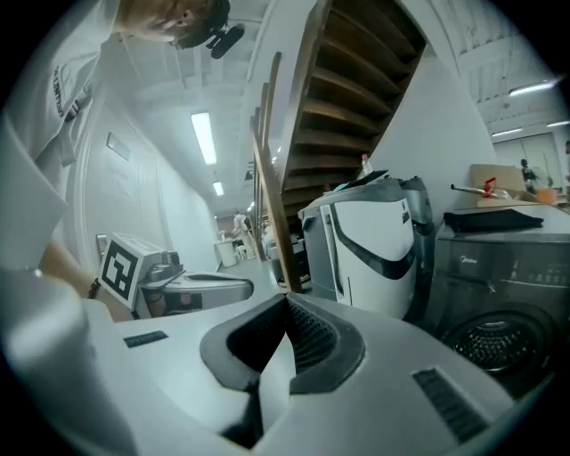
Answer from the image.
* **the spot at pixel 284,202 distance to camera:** 1669mm
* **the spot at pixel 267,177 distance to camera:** 1459mm
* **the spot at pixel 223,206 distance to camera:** 4045mm
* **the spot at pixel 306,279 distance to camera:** 1860mm
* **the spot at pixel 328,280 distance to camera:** 847mm
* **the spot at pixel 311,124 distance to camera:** 1030mm
